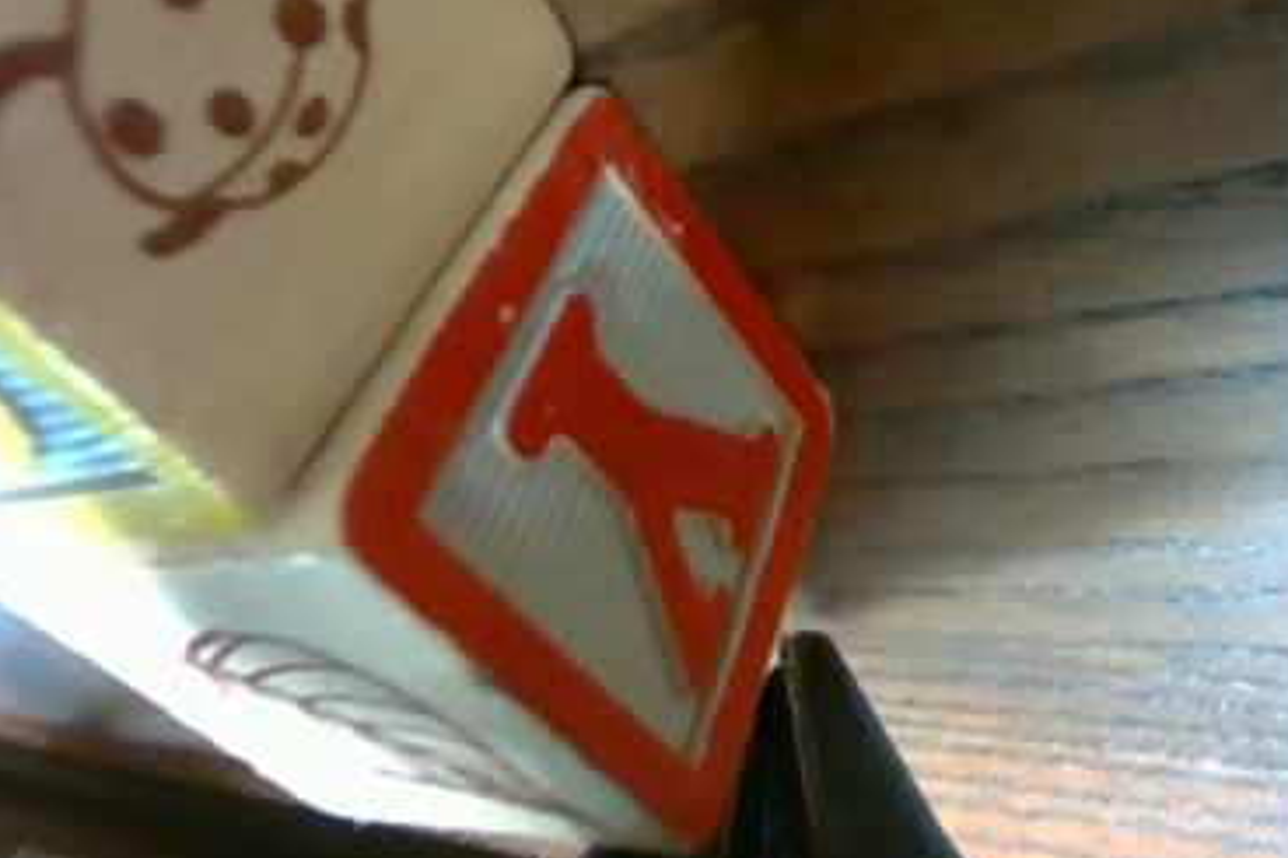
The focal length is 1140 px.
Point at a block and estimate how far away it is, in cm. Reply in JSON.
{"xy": [474, 663], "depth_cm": 5.0}
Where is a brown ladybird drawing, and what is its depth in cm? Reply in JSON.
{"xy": [201, 64], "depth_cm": 4.5}
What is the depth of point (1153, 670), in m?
0.09
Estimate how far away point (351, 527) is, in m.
0.05
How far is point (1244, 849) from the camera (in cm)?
10.7
